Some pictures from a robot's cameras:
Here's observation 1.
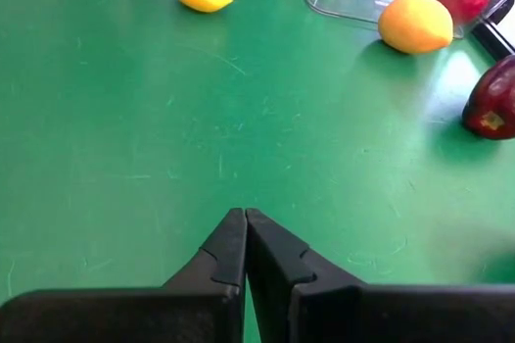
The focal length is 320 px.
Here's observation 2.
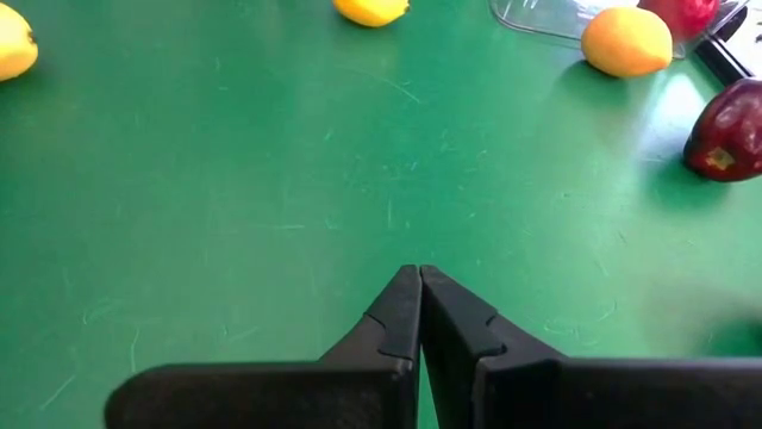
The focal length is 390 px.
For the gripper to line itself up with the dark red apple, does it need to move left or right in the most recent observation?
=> Right
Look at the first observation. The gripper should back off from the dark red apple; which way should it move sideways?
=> Left
